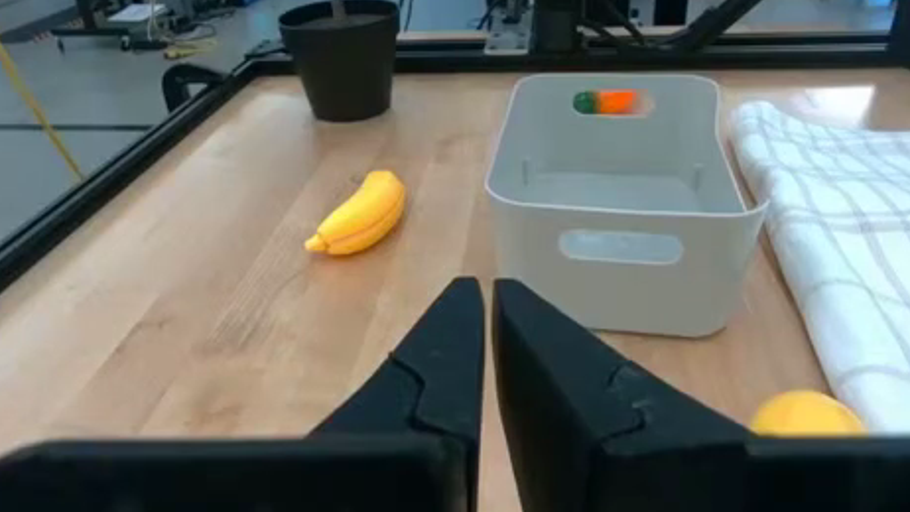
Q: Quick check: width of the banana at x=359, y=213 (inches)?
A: Around 1.5 inches.
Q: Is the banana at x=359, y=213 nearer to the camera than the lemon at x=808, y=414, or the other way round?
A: The lemon.
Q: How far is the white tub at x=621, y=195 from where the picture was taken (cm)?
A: Around 46.3 centimetres.
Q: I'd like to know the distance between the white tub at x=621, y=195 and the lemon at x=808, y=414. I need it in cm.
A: Around 22.9 centimetres.
